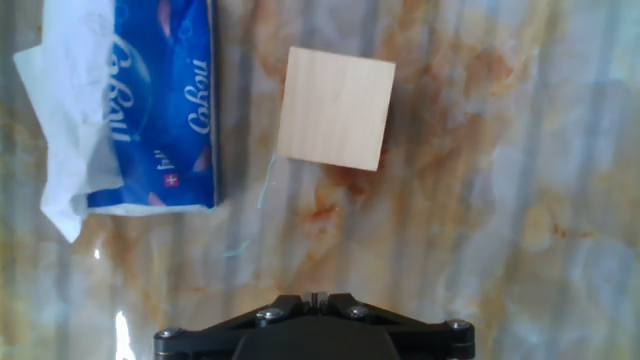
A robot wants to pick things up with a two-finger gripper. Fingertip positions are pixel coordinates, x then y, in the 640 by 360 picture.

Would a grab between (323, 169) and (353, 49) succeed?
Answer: Yes

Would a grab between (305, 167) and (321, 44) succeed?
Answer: Yes

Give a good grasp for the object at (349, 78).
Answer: [[268, 99], [397, 120]]

